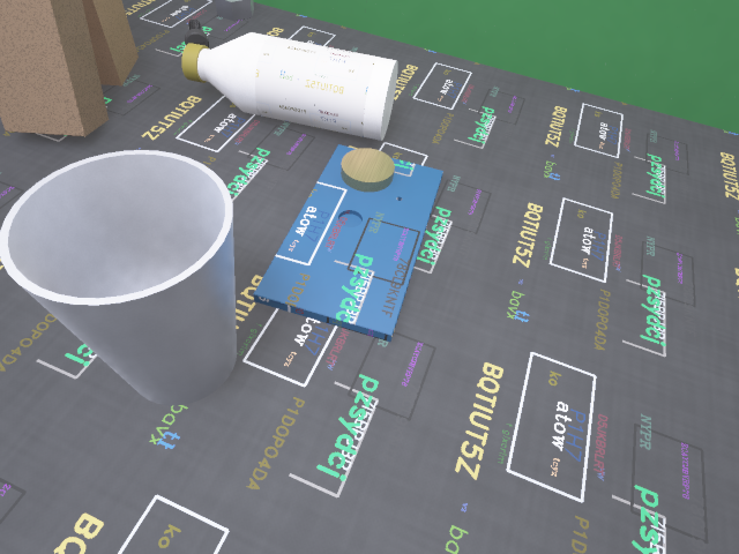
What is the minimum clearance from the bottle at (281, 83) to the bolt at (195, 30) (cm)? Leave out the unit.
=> 6.1
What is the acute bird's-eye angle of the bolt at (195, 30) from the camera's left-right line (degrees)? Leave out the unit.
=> 74
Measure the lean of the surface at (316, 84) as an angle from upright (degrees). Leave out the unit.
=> 35
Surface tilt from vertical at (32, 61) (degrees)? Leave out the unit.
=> 17
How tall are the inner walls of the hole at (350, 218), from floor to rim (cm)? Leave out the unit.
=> 0.4
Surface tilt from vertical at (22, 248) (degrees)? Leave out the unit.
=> 6
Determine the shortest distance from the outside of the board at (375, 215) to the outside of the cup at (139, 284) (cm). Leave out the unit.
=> 2.3
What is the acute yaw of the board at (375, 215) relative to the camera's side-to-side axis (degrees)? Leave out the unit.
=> 74
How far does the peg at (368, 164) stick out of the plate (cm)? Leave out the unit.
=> 1.0
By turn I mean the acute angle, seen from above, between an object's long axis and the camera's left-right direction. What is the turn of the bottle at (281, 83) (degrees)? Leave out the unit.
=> 13
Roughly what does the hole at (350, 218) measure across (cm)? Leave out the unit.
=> 1.8
